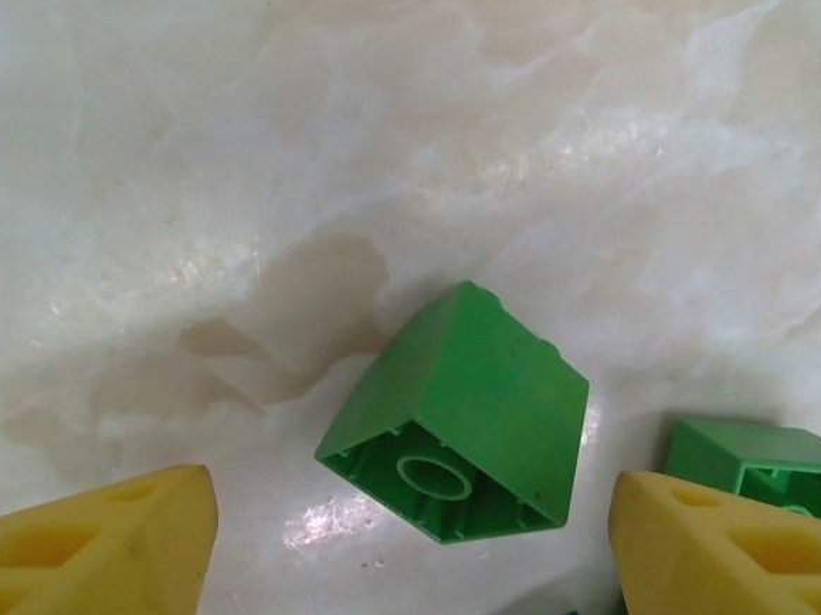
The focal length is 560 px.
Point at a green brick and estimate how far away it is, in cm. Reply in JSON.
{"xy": [457, 431], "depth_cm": 8.0}
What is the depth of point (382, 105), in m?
0.100
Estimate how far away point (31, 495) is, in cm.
10.3
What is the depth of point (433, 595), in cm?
12.0
